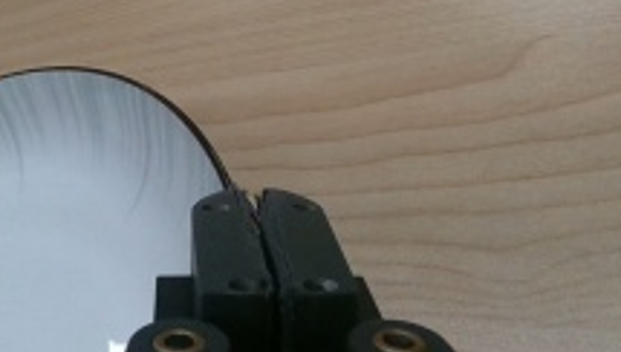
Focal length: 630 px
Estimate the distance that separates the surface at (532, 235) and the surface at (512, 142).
0.028 m.
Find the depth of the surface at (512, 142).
0.176 m.
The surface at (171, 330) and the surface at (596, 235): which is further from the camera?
The surface at (596, 235).
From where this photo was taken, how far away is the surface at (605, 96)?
0.176 m.
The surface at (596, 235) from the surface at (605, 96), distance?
0.041 m.
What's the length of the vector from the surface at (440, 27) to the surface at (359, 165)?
0.054 m.
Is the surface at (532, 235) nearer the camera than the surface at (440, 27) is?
Yes.
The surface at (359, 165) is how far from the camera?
0.184 m.
